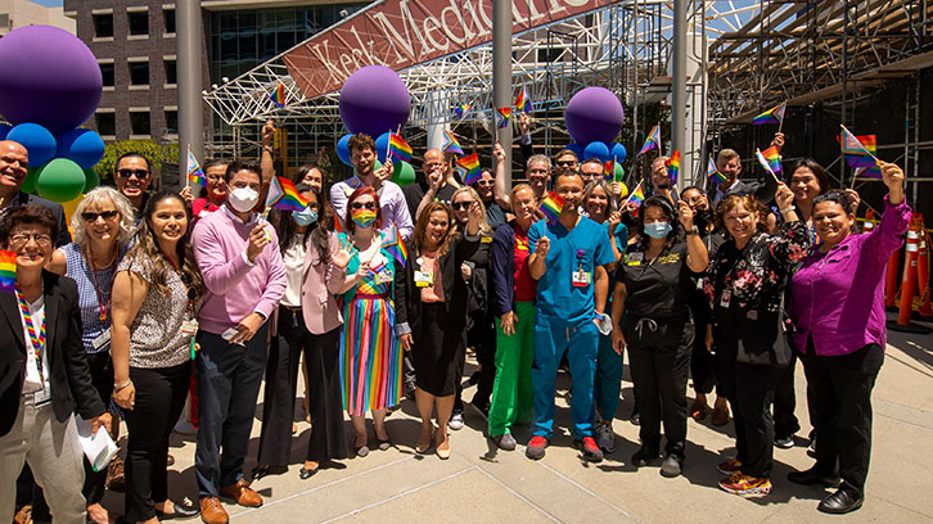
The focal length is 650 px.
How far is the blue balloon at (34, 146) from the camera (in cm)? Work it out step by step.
Endpoints: (13, 125), (46, 164)
Physical size ≈ 33.0 cm
Apparent size = √((46 − 13)² + (164 − 125)²) = 51 px
Depth = focal length × physical size / apparent size = 650 × 33.0 / 51 = 420.6 cm
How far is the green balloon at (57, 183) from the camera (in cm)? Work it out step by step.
Endpoints: (35, 180), (85, 180)
Physical size ≈ 32.8 cm
Apparent size = 85 − 35 = 50 px
Depth = focal length × physical size / apparent size = 650 × 32.8 / 50 = 426.4 cm
